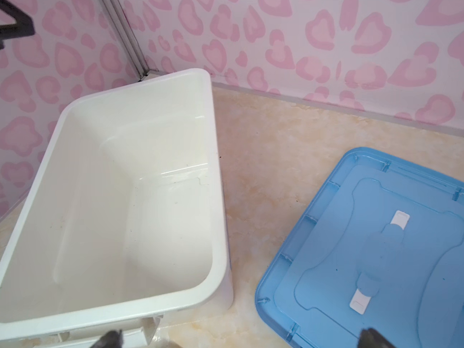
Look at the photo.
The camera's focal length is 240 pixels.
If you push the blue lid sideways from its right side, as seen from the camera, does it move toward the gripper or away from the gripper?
toward the gripper

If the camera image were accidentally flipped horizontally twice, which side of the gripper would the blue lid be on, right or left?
right

